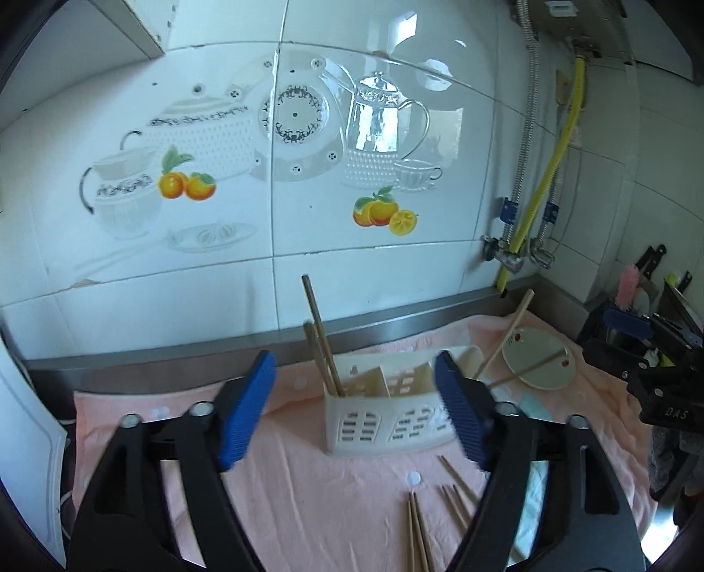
Question: Which one's further back, the plate near (540, 347) or the white caddy near (387, 414)?
Answer: the plate

Question: Which one's further back, the surface at (498, 179) or the pink towel near (282, 480)?
Answer: the surface at (498, 179)

Question: Which one's further back, the surface at (532, 117) or the surface at (306, 502)?
Answer: the surface at (532, 117)

